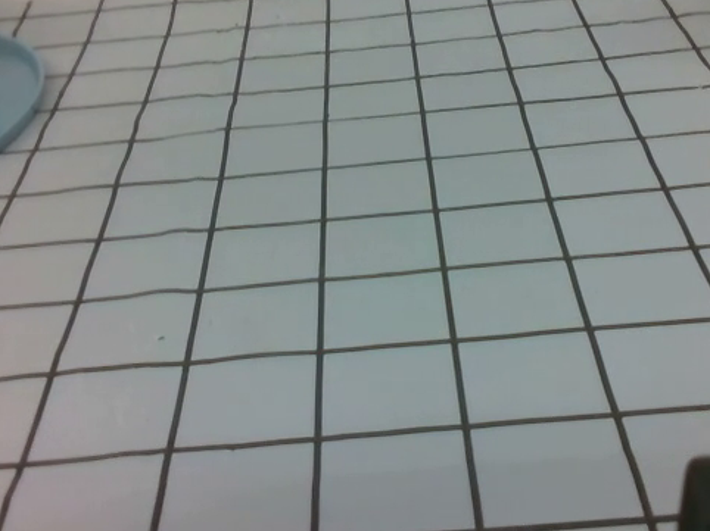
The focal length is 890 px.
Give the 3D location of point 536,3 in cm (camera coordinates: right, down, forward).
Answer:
(10.0, -14.4, 49.0)

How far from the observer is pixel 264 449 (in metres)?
0.276

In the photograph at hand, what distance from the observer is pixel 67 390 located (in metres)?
0.301

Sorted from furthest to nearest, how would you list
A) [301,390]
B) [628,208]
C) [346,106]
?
[346,106] > [628,208] > [301,390]

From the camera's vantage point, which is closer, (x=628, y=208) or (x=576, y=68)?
(x=628, y=208)

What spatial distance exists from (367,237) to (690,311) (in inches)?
4.81

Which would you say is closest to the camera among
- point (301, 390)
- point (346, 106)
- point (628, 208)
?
point (301, 390)

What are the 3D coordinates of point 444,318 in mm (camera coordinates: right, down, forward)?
(31, 19, 312)

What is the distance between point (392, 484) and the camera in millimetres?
262

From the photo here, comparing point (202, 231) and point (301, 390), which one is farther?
point (202, 231)

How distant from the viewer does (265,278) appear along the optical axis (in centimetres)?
33.6

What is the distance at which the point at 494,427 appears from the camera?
274 millimetres

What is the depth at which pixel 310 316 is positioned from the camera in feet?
1.045

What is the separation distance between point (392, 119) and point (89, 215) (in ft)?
0.463

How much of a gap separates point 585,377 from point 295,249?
12.3 centimetres

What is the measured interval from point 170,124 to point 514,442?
0.238m

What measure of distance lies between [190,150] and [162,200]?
0.038 m

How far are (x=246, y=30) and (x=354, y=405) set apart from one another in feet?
0.902

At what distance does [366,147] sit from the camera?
39.7cm

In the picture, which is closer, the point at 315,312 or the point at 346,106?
the point at 315,312

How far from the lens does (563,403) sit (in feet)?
0.916

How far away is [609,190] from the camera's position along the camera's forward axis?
359 mm

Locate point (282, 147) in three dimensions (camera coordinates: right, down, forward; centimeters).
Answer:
(-3.3, -5.3, 40.2)
